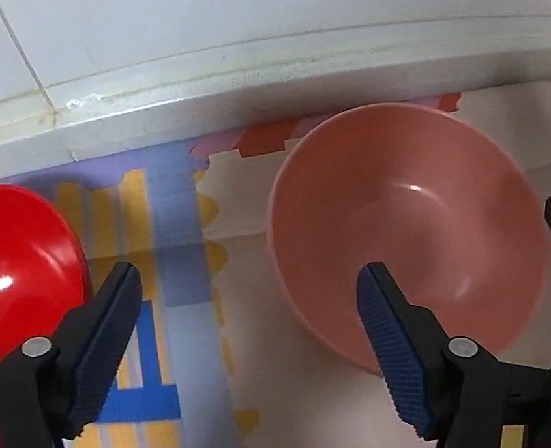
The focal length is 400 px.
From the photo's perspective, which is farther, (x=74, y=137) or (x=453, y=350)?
(x=74, y=137)

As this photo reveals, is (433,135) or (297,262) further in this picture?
(433,135)

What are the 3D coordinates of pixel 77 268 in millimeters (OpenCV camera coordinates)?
(-78, 20, 147)

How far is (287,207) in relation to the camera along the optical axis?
0.172m

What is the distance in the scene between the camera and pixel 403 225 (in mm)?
200

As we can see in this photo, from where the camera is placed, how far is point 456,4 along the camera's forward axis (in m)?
0.203

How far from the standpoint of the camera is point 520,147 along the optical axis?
0.769 ft

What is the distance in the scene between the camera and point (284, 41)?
0.204m

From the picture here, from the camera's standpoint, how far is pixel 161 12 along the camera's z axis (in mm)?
169

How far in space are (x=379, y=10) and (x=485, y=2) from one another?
8.1 centimetres

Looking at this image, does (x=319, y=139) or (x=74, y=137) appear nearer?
(x=319, y=139)

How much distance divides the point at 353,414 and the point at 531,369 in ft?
0.381

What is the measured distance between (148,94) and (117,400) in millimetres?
164

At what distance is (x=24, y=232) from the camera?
0.541ft

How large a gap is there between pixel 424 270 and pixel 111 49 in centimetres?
19.7

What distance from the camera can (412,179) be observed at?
20.2cm

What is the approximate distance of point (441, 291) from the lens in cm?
18.9

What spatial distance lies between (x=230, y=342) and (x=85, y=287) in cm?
7.8

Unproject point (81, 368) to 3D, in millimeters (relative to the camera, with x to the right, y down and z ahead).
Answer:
(-39, 31, 72)

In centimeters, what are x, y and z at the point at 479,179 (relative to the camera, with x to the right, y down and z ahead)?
(10.5, -1.9, 18.6)

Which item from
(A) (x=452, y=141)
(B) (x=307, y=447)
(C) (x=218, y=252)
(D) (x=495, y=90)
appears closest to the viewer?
(B) (x=307, y=447)

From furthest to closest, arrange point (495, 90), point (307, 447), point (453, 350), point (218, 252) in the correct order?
1. point (495, 90)
2. point (218, 252)
3. point (307, 447)
4. point (453, 350)

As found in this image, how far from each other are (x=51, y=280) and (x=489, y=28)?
1.011 ft
